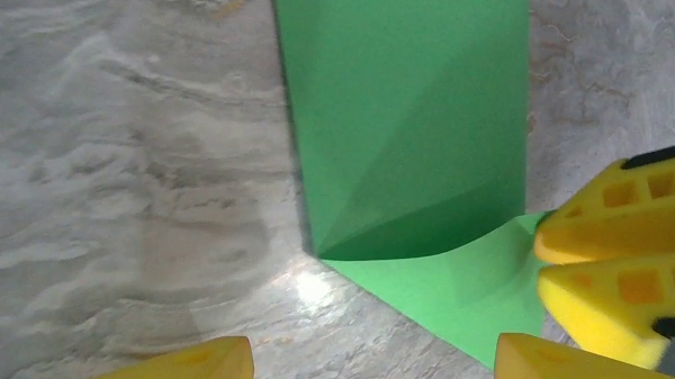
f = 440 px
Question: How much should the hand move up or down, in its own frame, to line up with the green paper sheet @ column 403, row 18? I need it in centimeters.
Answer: 6.3 cm up

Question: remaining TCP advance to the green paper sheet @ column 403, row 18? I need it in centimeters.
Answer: 6.2 cm

